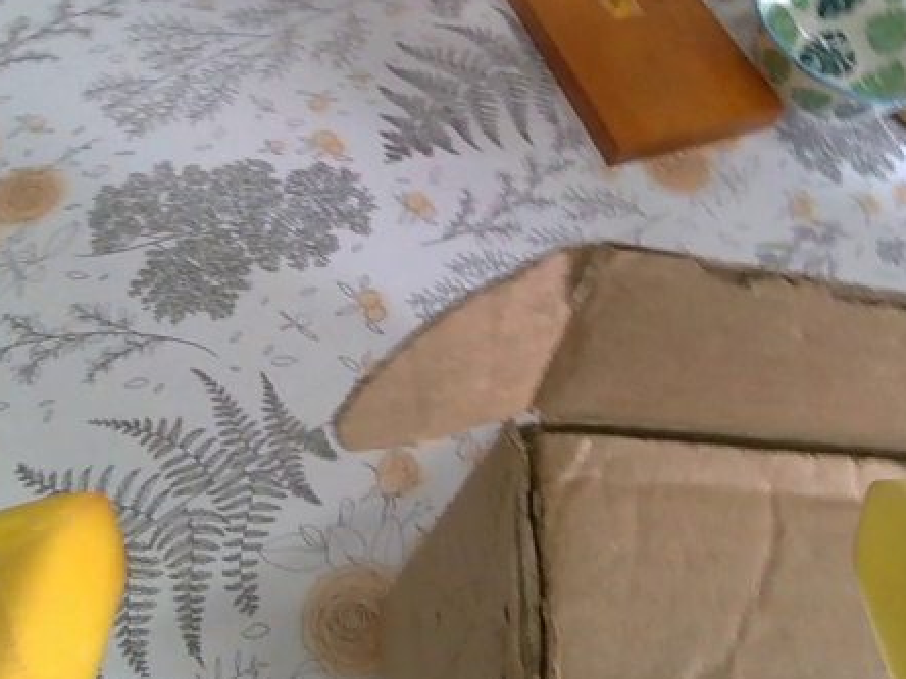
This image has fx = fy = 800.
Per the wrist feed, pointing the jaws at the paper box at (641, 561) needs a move down.
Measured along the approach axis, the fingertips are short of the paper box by 4 cm.
